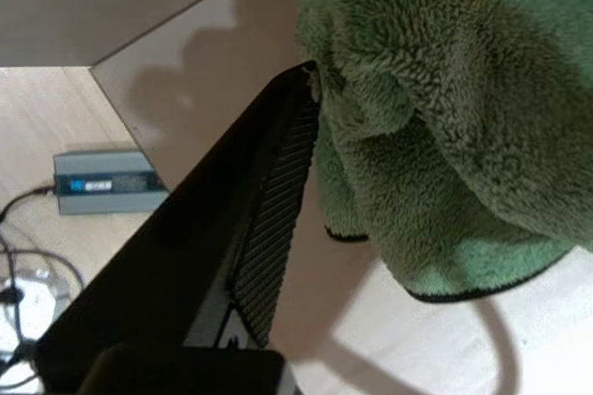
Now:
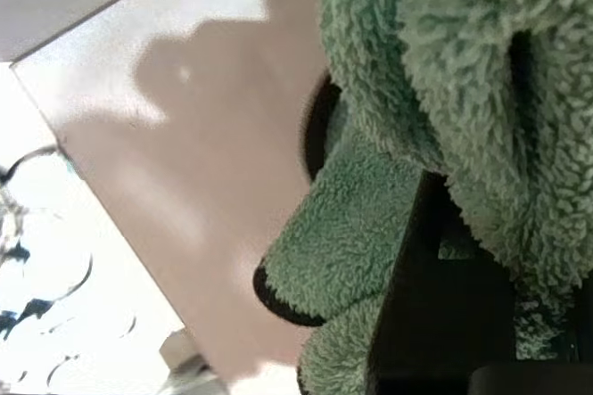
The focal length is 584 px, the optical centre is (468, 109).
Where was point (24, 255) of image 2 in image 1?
[17, 294]
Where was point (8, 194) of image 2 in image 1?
[2, 233]
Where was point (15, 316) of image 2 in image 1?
[6, 357]
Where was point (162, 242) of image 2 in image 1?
hidden
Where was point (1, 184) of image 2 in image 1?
out of view
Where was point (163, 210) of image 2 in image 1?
hidden
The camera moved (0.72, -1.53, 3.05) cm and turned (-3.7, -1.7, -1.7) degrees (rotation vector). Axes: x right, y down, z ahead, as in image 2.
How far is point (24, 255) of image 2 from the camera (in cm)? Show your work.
In image 1: (17, 294)
Lens distortion: too large to triangulate
Estimated depth ≈ 77.9 cm
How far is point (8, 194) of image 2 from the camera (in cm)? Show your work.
In image 1: (2, 233)
Lens distortion: too large to triangulate
Estimated depth ≈ 77.5 cm
